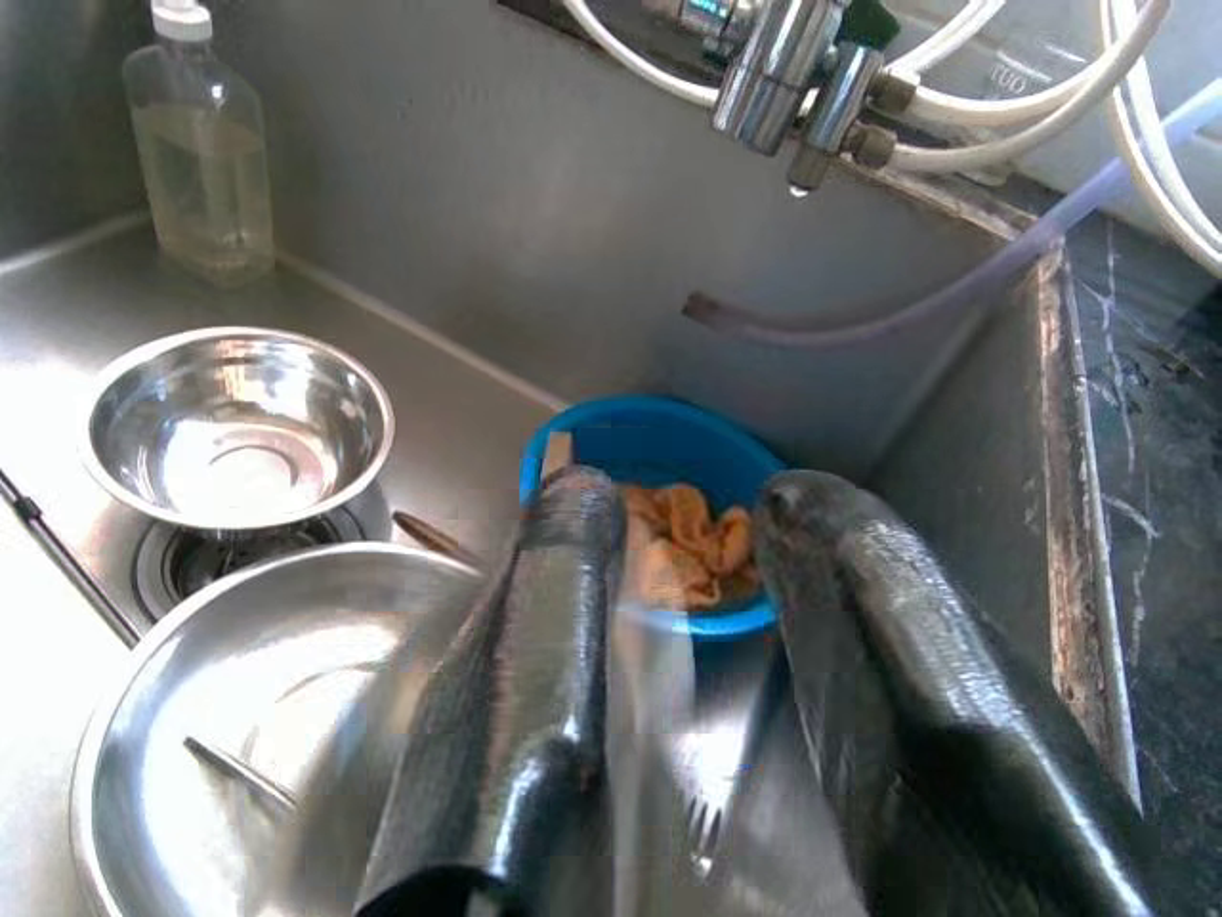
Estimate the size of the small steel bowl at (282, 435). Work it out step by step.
True size ≈ 14.0 cm
Opposite edges: (91, 413), (389, 448)
Size in the image = √((389 − 91)² + (448 − 413)²) = 300 px
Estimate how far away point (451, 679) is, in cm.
6.3
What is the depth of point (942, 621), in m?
0.063
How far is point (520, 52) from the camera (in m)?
0.393
